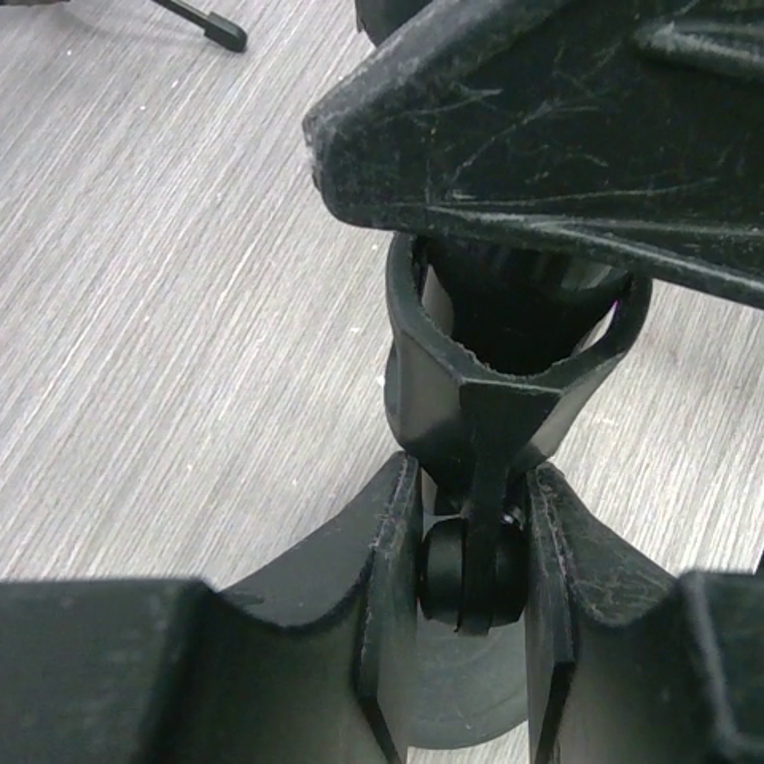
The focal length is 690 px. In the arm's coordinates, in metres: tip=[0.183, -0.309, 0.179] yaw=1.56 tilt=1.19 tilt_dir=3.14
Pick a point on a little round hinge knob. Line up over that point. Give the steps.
Little round hinge knob: pixel (473, 573)
Where the gripper would land: (464, 468)
Error right in the picture ≈ 0.002 m
Error up in the picture ≈ -0.024 m
Picture right, in the arm's axes = (cos(yaw), sin(yaw)) = (cos(1.56), sin(1.56)) = (0.011, 1.000)
Picture up, in the arm's axes = (-sin(yaw), cos(yaw)) = (-1.000, 0.011)
Move = error right × picture right + error up × picture up = 0.002 × (0.011, 1.000) + (-0.024) × (-1.000, 0.011) = (0.024, 0.002) m
Goal = tip + move = (0.183, -0.309) + (0.024, 0.002) = (0.207, -0.307) m
Length of the move = √(0.024² + 0.002²) = 0.024 m
Already lined up (within 0.02 m)? 0.024 ≥ 0.02, so no
